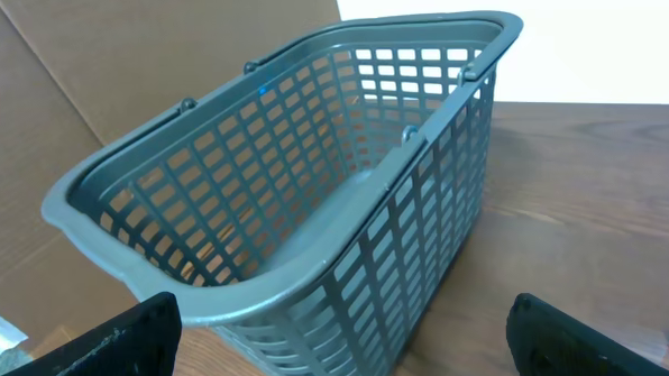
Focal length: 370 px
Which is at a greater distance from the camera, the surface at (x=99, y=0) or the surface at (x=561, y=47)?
the surface at (x=561, y=47)
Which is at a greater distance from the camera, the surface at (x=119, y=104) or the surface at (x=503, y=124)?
the surface at (x=503, y=124)
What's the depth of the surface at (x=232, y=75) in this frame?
61.9 centimeters
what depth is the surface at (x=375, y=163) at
64.9 centimeters
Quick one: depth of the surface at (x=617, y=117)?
63.1 centimeters
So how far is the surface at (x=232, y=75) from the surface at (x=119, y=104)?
19.1 centimeters
